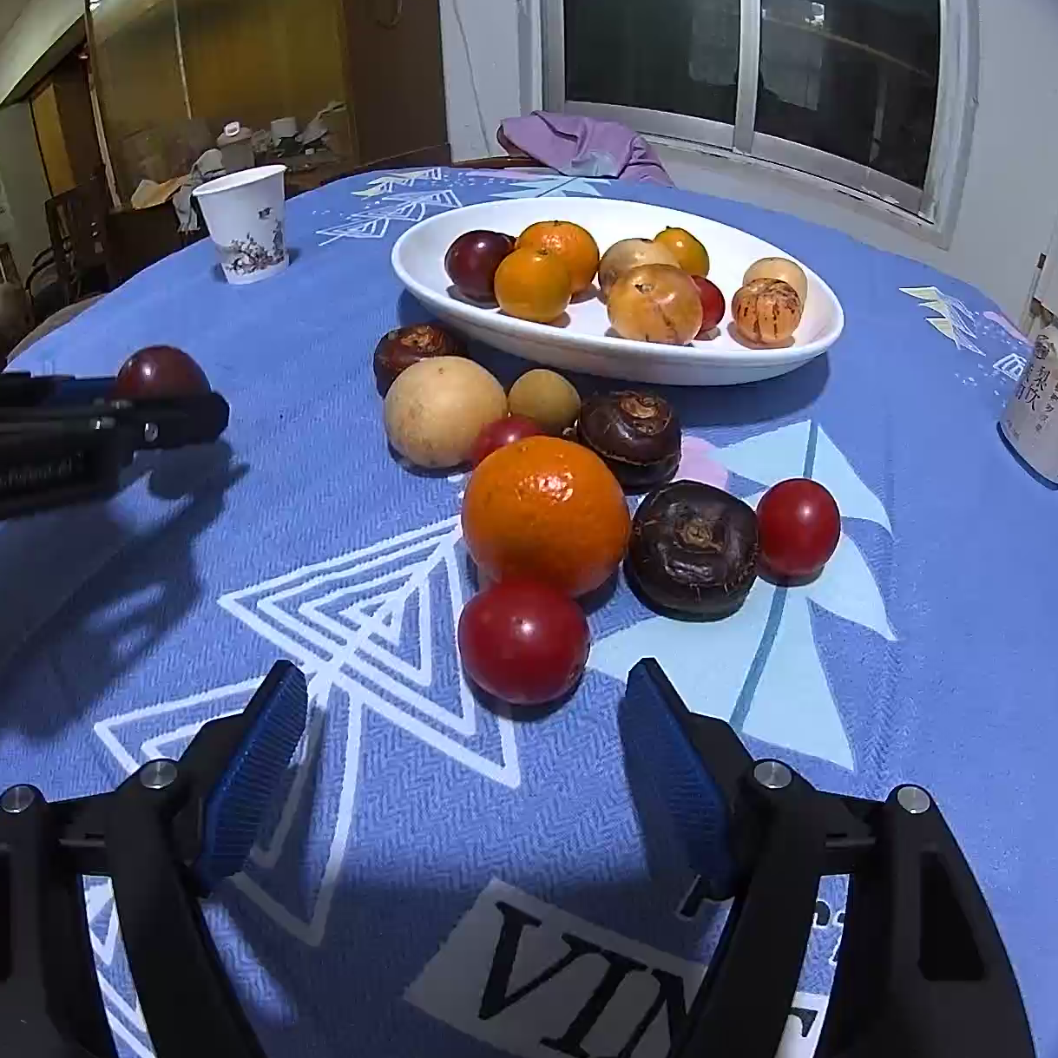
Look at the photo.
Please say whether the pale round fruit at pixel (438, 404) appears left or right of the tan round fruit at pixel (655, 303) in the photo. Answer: Left
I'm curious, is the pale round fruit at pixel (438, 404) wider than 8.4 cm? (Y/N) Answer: N
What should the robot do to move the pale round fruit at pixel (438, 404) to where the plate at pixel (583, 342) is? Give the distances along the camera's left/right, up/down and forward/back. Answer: Right by 5.2 cm, up by 2.6 cm and forward by 0.5 cm
